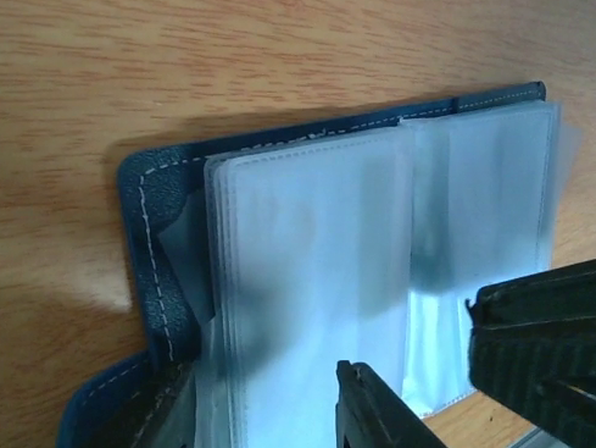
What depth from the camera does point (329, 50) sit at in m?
0.12

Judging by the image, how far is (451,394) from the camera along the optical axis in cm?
16.3

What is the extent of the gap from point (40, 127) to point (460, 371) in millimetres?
146

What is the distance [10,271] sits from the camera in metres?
0.08

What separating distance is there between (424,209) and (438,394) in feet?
0.21

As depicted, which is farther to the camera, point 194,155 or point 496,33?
point 496,33

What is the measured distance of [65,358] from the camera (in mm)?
87

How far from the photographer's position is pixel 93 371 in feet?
0.30

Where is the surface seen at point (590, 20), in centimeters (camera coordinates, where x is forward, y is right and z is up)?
(20.1, 11.9, 8.3)

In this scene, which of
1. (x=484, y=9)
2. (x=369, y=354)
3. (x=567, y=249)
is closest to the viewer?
(x=369, y=354)

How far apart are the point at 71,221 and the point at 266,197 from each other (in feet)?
0.12

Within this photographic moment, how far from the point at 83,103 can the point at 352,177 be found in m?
0.06

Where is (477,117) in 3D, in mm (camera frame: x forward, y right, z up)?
(143, 52, 31)

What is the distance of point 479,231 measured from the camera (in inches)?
6.04

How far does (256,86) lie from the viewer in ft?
0.34

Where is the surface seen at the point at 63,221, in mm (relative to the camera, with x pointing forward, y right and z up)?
(82, -42, 0)

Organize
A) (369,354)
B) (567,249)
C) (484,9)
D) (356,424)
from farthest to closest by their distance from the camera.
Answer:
(567,249) > (484,9) > (369,354) > (356,424)

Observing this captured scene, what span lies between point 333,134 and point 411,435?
0.238 ft

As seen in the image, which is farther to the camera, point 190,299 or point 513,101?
point 513,101

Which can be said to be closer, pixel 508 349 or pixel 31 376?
pixel 31 376

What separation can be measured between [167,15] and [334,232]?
0.06 m

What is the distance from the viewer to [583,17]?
7.71 inches

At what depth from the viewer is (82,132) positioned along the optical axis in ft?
0.27
